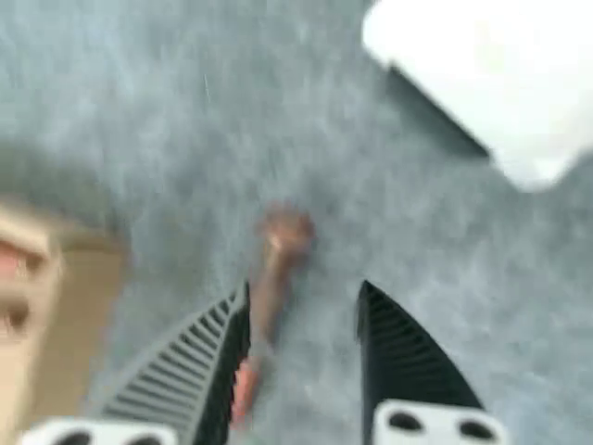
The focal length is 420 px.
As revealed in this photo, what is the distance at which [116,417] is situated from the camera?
0.240ft

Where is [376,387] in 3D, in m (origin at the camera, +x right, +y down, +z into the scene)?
(0.017, 0.031, 0.079)

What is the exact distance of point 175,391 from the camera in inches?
3.16

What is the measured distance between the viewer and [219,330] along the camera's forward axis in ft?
0.32

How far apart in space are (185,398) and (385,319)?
0.05m

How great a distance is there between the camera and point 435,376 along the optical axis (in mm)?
82

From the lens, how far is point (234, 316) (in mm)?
106

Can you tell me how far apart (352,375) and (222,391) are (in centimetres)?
6.7

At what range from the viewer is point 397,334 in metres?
0.10

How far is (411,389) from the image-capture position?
78 millimetres

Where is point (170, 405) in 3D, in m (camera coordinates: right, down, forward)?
(-0.021, 0.033, 0.077)

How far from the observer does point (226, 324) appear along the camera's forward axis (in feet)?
0.33

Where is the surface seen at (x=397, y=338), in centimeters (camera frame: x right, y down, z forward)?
(2.4, 2.6, 9.4)

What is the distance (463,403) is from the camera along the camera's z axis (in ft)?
0.25

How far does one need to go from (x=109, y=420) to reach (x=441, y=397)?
0.06 m
